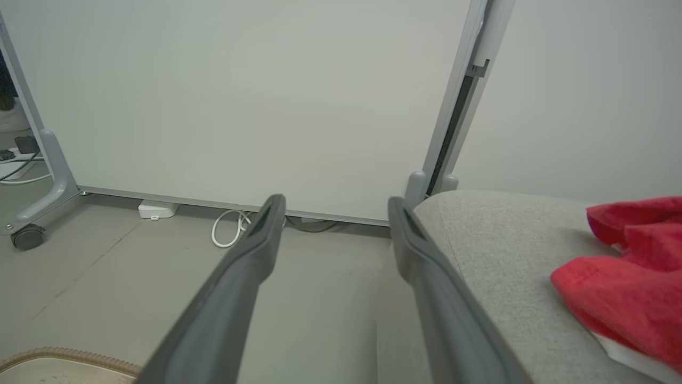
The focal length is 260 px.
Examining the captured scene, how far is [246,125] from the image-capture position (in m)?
0.60

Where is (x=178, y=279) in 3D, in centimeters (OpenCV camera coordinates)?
(-36.3, 20.2, 58.7)

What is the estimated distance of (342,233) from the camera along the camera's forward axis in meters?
0.78

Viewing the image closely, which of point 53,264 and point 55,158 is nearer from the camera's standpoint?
point 53,264

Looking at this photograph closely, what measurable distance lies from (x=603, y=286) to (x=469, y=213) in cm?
15.3

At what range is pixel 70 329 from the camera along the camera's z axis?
1.520 feet

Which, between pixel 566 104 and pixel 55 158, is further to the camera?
pixel 55 158

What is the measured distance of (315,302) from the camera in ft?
1.89

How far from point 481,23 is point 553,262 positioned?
0.46 meters

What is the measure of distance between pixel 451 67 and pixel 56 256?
990 millimetres

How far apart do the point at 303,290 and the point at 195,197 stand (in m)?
0.39

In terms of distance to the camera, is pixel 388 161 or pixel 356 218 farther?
pixel 356 218

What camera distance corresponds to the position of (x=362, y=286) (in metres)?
0.63

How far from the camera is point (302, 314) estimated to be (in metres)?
0.55

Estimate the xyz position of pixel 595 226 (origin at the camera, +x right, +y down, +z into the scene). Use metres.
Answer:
(0.258, 0.036, 0.250)

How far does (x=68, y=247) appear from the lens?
0.62 meters

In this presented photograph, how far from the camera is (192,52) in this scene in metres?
0.52
